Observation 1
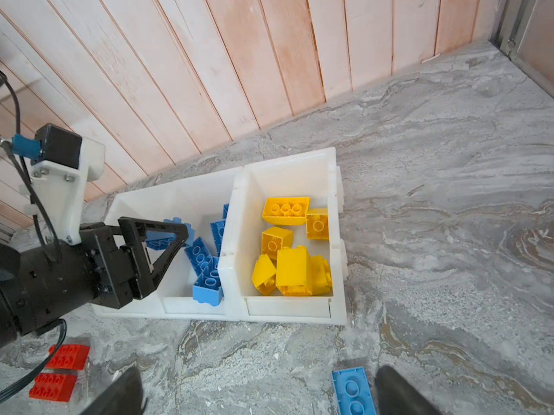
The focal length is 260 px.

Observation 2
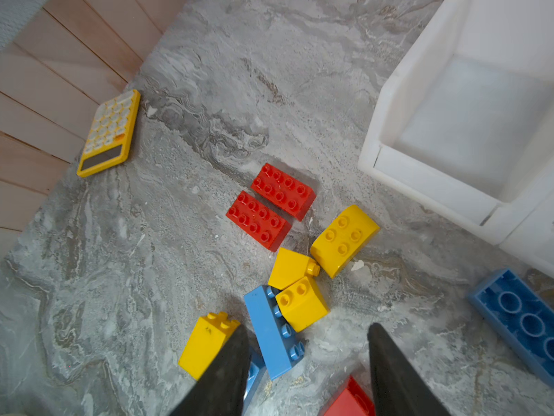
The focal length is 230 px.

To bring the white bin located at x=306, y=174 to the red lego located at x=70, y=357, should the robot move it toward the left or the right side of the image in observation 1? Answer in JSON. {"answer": "left"}
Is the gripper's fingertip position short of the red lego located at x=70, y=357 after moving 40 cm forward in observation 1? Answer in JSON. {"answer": false}
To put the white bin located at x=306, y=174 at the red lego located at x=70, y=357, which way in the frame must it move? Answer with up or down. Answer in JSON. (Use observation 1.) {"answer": "down"}
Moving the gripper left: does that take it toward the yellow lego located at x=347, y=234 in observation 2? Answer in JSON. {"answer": false}
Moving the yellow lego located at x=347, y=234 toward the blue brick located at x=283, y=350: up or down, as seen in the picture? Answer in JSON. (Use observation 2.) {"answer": "down"}
